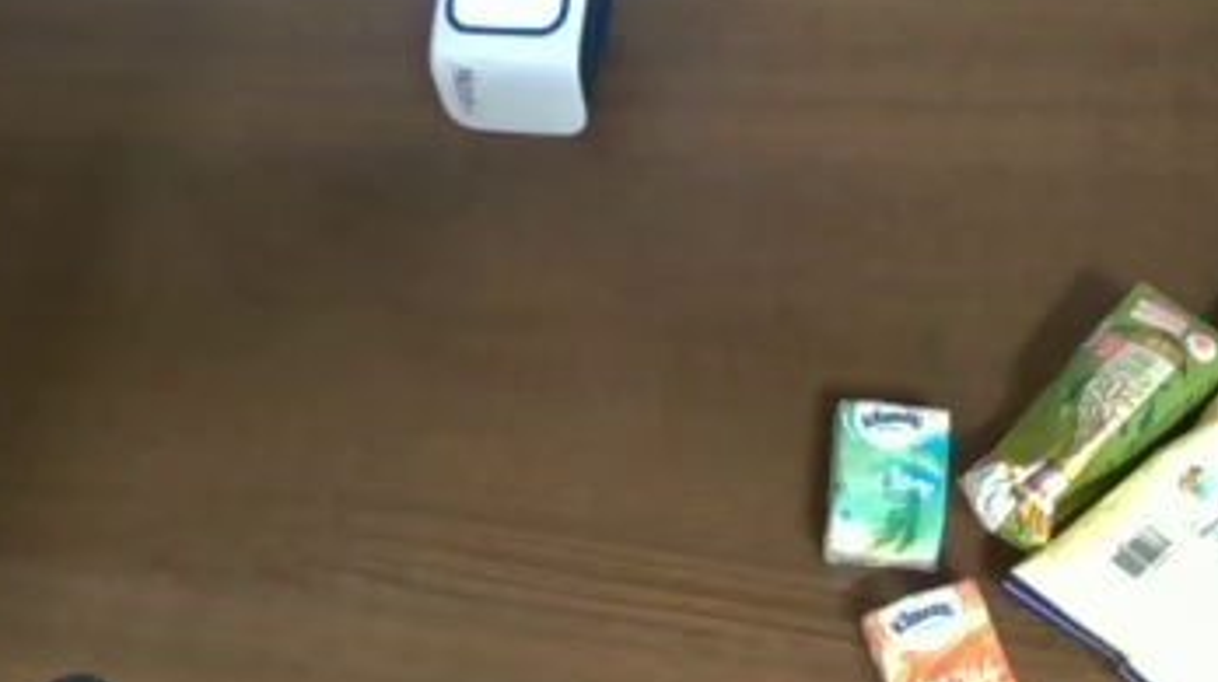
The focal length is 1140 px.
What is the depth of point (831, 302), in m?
0.604
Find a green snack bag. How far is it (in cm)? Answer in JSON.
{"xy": [1153, 361], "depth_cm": 50.5}
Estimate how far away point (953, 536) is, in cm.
53.6
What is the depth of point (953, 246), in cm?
60.8
